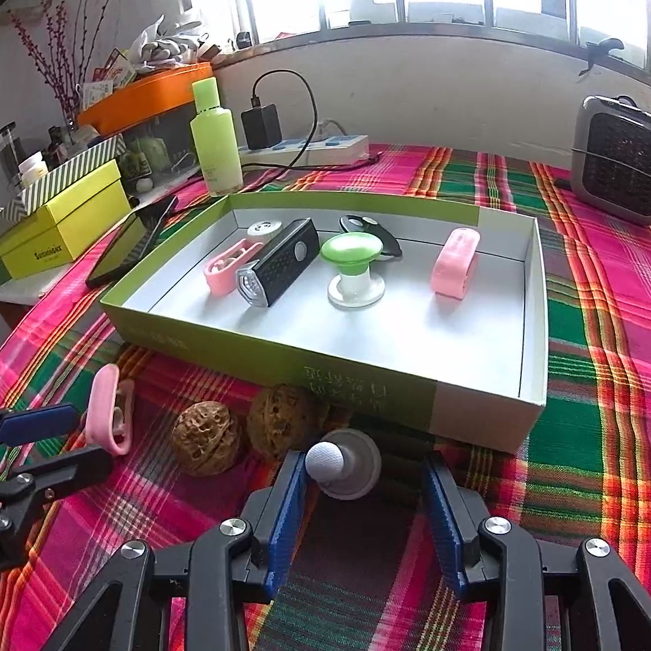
Query: What's the white knob near (x=324, y=462)'s width (cm)?
Result: About 1.2 cm
Query: At what distance from the camera does the white knob near (x=324, y=462) appear (cm)?
Result: About 10.2 cm
Query: I'd like the distance from the camera to the green-topped knob near (x=352, y=250). I need it in cm.
Result: About 17.0 cm
Query: Tell me the distance between the camera and the pink case near (x=454, y=265). I need it in cm.
Result: About 17.2 cm
Query: How far are the pink case near (x=454, y=265) and the white knob near (x=324, y=462) from each other (cm)?
Result: About 12.6 cm
